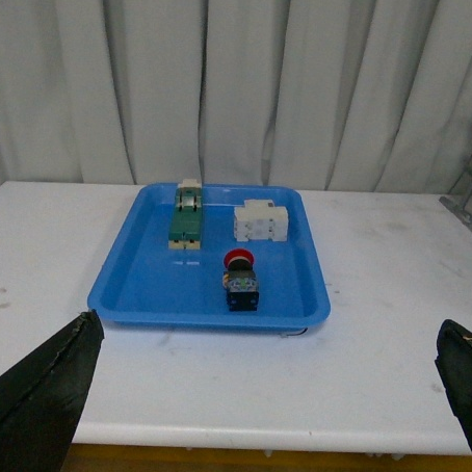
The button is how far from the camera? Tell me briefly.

Close to 48.2 cm.

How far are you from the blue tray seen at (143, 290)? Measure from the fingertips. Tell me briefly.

Around 42.9 cm to the blue tray.

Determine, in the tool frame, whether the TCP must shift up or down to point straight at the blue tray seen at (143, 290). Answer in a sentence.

Go down.

